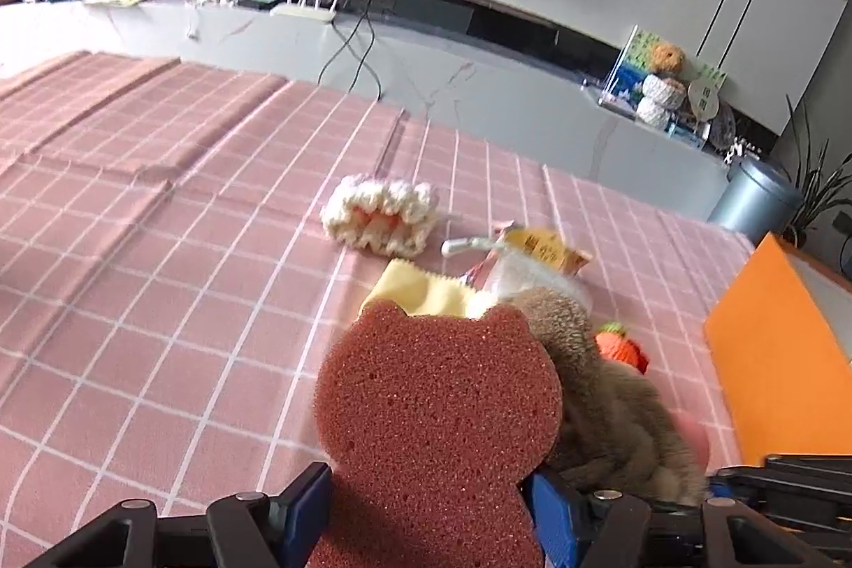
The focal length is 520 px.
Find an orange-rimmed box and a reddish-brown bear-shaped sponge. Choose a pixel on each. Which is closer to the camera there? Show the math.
Orange-rimmed box: at (816, 373), depth ≈ 28.1 cm
Reddish-brown bear-shaped sponge: at (436, 414), depth ≈ 12.9 cm
Depths: 12.9 < 28.1
Answer: reddish-brown bear-shaped sponge
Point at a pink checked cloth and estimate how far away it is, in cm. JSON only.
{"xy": [125, 303], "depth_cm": 27.6}
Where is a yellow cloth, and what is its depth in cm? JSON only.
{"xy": [421, 291], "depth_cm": 34.2}
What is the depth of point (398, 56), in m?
1.340
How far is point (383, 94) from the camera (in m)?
1.424
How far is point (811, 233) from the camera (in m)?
1.842
